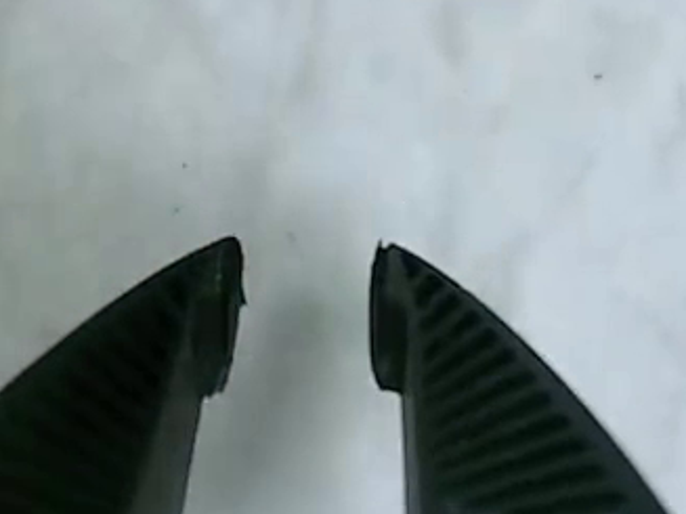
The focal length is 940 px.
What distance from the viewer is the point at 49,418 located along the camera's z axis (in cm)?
10.2

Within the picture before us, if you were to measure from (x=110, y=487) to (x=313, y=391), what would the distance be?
0.069 m

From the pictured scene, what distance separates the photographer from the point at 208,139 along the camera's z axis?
15.8 centimetres

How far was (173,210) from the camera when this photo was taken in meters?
0.158

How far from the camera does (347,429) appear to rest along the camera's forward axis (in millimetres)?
161

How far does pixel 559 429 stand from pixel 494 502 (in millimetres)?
14

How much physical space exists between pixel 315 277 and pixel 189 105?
3.6 cm

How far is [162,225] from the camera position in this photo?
0.158m

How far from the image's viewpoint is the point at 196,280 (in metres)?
0.126

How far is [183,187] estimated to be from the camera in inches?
6.23

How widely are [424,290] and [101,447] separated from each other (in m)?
0.048

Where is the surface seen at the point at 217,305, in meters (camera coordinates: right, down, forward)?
(-0.017, 0.006, 0.125)

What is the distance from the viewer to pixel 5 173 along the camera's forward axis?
0.156m

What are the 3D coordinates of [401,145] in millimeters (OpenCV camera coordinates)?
(10, -19, 161)

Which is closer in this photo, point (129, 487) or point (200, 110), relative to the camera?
point (129, 487)

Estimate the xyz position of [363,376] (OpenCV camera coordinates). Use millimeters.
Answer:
(3, 20, 161)

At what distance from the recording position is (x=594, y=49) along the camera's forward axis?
0.162 meters

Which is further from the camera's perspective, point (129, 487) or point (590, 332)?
point (590, 332)

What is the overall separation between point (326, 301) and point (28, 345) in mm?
50

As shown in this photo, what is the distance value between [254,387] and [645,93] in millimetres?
83
